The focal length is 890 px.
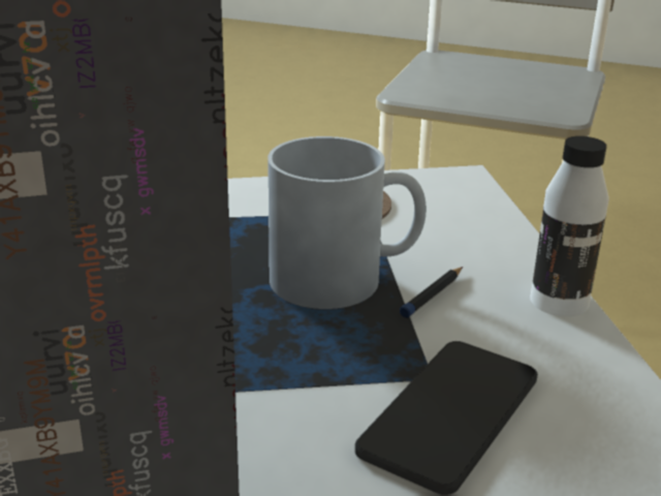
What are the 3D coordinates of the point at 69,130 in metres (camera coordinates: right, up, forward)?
(-0.093, 0.042, 0.318)

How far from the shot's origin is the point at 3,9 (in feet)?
0.963

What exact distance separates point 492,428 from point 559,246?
0.172 meters

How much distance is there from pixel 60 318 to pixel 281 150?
376 millimetres

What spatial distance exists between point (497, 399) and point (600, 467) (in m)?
0.078

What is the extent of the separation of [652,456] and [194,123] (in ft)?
1.247

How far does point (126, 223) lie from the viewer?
34.1cm

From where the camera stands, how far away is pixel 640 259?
2.221 m

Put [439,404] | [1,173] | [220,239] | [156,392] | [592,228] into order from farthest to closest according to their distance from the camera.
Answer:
[592,228] → [439,404] → [156,392] → [220,239] → [1,173]

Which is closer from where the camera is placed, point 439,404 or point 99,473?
point 99,473

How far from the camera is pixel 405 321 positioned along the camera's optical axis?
68.4 cm

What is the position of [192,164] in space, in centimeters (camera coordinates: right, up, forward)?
(-5.2, 3.1, 33.7)

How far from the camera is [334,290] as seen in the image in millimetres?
691

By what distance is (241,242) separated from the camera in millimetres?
792

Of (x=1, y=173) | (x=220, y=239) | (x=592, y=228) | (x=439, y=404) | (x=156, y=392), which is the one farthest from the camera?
(x=592, y=228)

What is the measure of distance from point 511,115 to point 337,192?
3.940ft

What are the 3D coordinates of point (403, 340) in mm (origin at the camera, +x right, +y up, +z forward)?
(54, -68, 662)

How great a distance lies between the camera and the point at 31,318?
1.143 ft

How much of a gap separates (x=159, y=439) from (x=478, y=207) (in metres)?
0.537

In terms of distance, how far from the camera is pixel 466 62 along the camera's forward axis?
6.853ft

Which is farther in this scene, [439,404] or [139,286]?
[439,404]

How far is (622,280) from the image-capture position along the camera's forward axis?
212.9 centimetres

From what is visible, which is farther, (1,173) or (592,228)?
(592,228)
